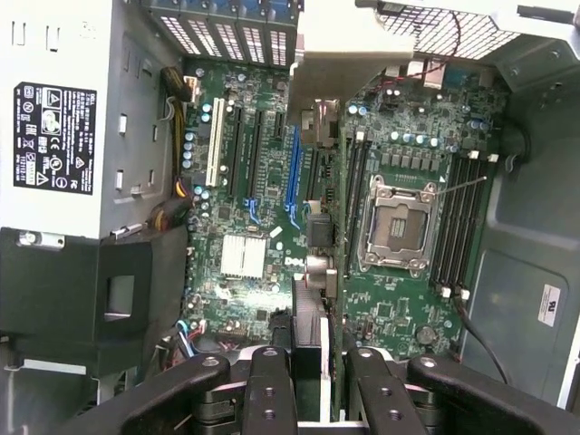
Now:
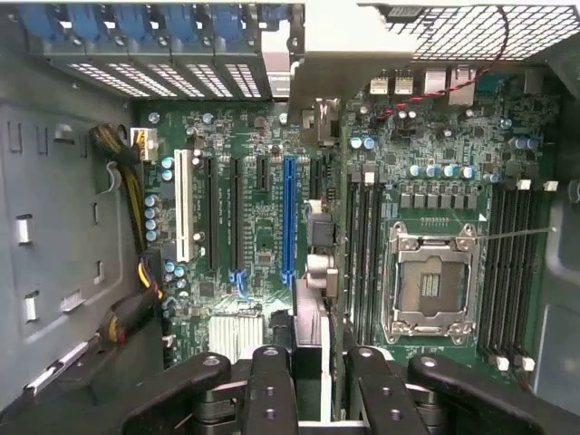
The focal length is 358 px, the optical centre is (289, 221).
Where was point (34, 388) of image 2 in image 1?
[115, 235]
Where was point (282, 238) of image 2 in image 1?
[288, 178]
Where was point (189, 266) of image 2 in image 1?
[213, 193]
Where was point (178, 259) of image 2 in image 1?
[207, 183]
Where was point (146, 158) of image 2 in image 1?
[192, 100]
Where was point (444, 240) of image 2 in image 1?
[411, 192]
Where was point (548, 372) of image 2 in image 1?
[480, 303]
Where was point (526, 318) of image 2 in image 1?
[468, 261]
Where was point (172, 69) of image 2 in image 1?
[232, 30]
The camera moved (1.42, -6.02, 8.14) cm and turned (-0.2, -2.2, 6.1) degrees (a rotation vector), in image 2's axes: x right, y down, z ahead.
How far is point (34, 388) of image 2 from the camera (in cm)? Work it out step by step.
In image 1: (115, 235)
Lens distortion: small
Without the rotation = (115, 235) rotated by (0.2, 2.2, -6.1) degrees = (134, 251)
Shift in y = 251 − 388 = -137 px
Pixels from centre = 251 − 221 = 30 px
Depth = (focal length × move down − pixels from centre × move ahead) / shift = (358 × (-6.02) − 30 × 8.14) / (-137) = (-2155.16 − 244.2) / (-137) = -2399.36 / (-137) = 17.5 cm
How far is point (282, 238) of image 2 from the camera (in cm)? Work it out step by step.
In image 1: (288, 178)
Lens distortion: small
Without the rotation = (288, 178) rotated by (0.2, 2.2, -6.1) degrees = (297, 176)
Shift in y = 176 − 238 = -62 px
Pixels from centre = 176 − 221 = -45 px
Depth = (focal length × move down − pixels from centre × move ahead) / shift = (358 × (-6.02) − (-45) × 8.14) / (-62) = (-2155.16 − (-366.3)) / (-62) = -1788.86 / (-62) = 28.9 cm
